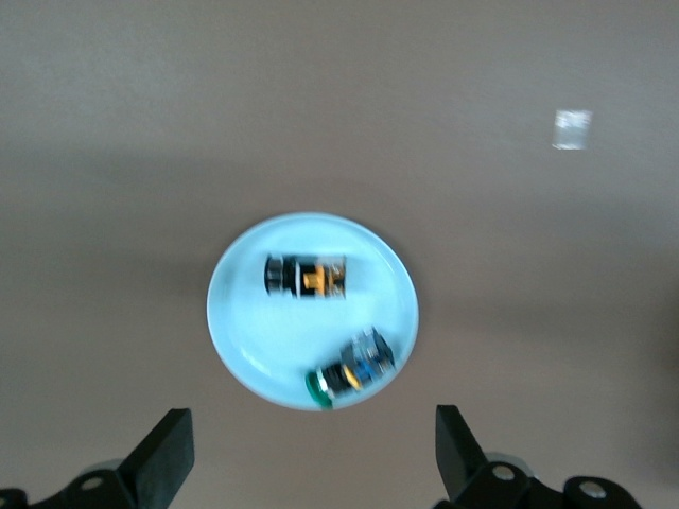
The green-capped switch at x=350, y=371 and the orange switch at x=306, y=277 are 9.4 cm apart.
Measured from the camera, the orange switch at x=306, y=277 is 33.6 cm away.
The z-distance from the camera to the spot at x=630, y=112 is 33.1 cm.
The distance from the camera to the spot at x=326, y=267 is 34.0 cm.
